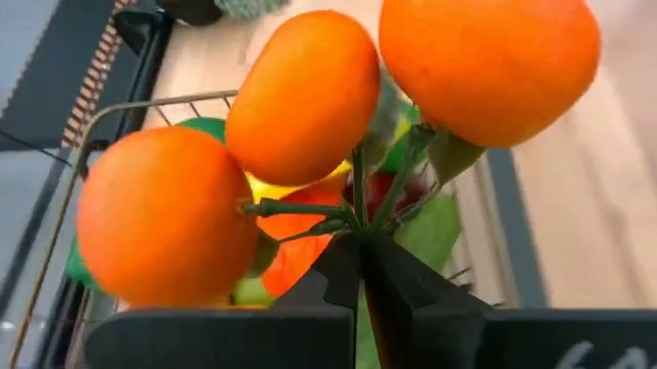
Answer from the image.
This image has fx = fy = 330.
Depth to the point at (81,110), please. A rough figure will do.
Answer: ~161 centimetres
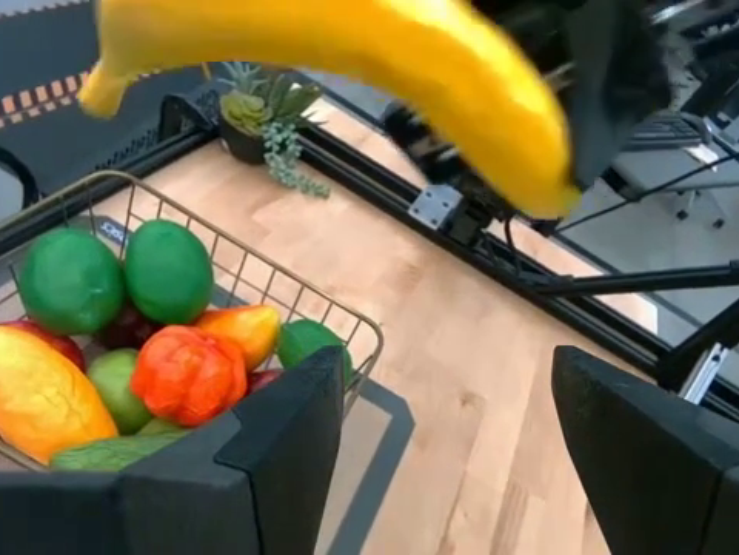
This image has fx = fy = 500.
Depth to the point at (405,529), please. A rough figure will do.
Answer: ~44 centimetres
